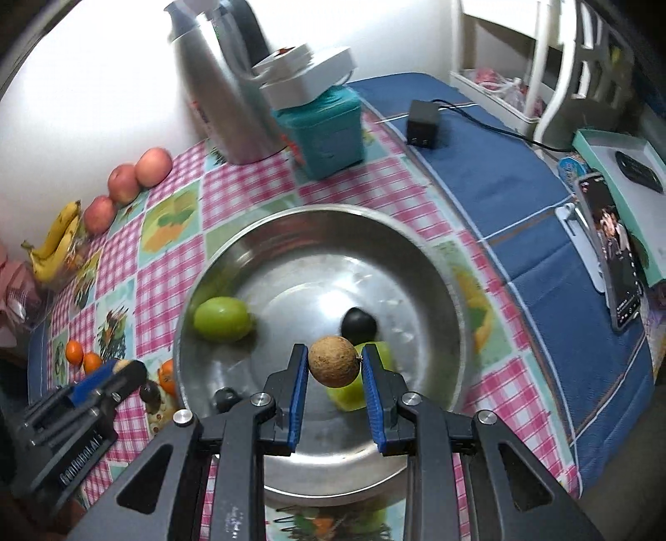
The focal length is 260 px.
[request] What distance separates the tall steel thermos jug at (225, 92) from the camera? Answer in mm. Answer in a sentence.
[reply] In this image, the depth of the tall steel thermos jug at (225, 92) is roughly 214 millimeters.
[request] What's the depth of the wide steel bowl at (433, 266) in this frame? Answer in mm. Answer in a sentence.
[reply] The depth of the wide steel bowl at (433, 266) is 177 millimeters.
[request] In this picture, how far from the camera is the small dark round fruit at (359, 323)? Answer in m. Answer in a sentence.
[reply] The small dark round fruit at (359, 323) lies at roughly 0.179 meters from the camera.
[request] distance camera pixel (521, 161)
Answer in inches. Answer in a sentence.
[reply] The camera sees pixel (521, 161) at a depth of 9.4 inches.
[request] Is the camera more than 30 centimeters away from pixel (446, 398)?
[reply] No
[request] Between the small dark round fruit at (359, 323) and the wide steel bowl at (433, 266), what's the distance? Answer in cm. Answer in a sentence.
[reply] The direct distance between the small dark round fruit at (359, 323) and the wide steel bowl at (433, 266) works out to 6.9 centimeters.
